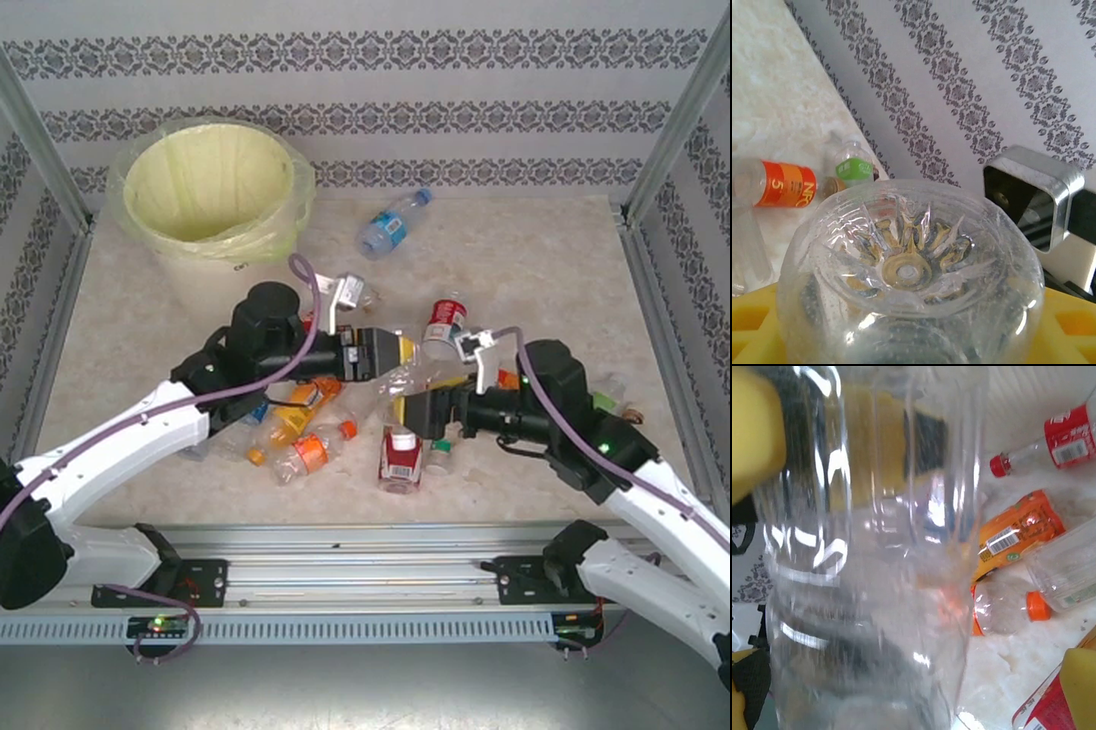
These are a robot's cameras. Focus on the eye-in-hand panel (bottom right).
fingertips → the red-labelled bottle @ (1069, 438)	32.9 cm
end effector tip to the orange bottle @ (1019, 529) distance	25.7 cm
